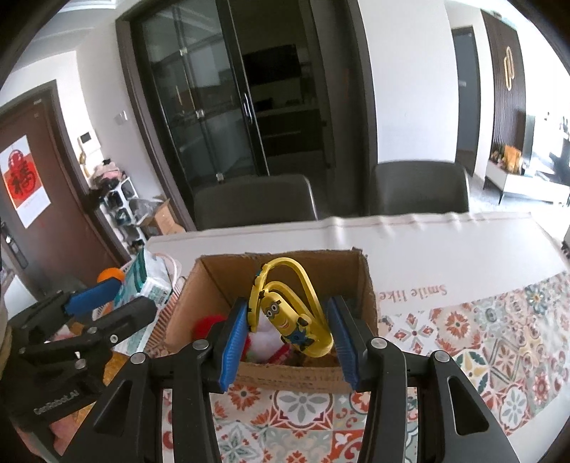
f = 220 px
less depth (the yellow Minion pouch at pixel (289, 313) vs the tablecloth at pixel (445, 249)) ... The yellow Minion pouch
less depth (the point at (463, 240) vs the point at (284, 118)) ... The point at (463, 240)
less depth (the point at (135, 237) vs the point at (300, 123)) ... The point at (135, 237)
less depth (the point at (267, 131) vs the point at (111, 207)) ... The point at (111, 207)
